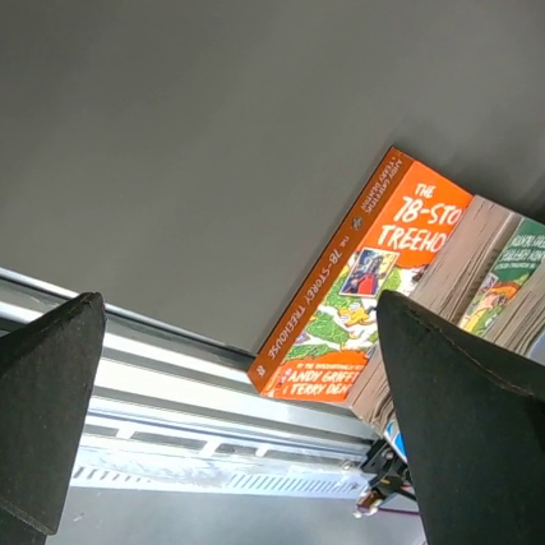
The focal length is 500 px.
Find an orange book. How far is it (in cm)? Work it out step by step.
Location: (401, 220)
Opposite edges: (286, 398), (432, 171)
Size in pixels = sqrt((432 - 286)^2 + (398 - 171)^2) = 270 px
Actual size: about 19.7 cm
Distance = focal length * actual size / size in pixels = 500 * 19.7 / 270 = 36.5 cm
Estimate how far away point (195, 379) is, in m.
0.362
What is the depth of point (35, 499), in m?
0.101
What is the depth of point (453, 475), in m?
0.095
